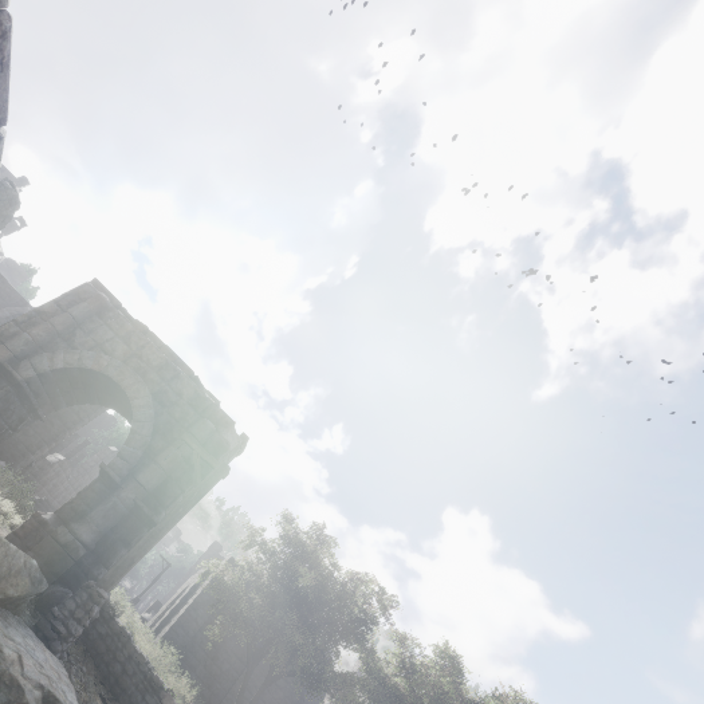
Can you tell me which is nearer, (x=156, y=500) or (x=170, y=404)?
(x=156, y=500)

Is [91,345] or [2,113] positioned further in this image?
[91,345]

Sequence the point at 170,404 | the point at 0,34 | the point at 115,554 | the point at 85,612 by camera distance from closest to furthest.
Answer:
the point at 0,34 → the point at 85,612 → the point at 115,554 → the point at 170,404

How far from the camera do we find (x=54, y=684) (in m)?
5.93

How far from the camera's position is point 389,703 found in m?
17.4

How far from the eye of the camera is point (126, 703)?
31.8 feet

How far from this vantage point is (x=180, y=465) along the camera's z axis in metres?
12.4

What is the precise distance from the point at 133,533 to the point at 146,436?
8.51ft

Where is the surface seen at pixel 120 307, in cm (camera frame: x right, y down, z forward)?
(-809, -154, 1443)

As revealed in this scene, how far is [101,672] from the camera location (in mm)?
9794

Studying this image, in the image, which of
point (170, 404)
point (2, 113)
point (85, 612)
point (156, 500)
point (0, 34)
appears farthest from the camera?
point (170, 404)

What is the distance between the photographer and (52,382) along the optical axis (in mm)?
12902

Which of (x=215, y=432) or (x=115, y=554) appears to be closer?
(x=115, y=554)

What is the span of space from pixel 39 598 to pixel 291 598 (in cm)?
1213

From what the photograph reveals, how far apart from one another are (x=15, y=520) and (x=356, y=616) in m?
13.6

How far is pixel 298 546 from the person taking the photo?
777 inches

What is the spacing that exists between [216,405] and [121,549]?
15.1 feet

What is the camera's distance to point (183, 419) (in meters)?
13.1

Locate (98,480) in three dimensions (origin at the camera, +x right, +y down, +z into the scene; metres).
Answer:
(-6.96, 3.49, 11.47)

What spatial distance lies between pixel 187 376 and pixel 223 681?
20235mm

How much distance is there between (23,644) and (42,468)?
21.7 metres

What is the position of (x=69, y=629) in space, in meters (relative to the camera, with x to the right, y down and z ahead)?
(-5.53, 5.37, 8.24)

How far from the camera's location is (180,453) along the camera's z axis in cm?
1235
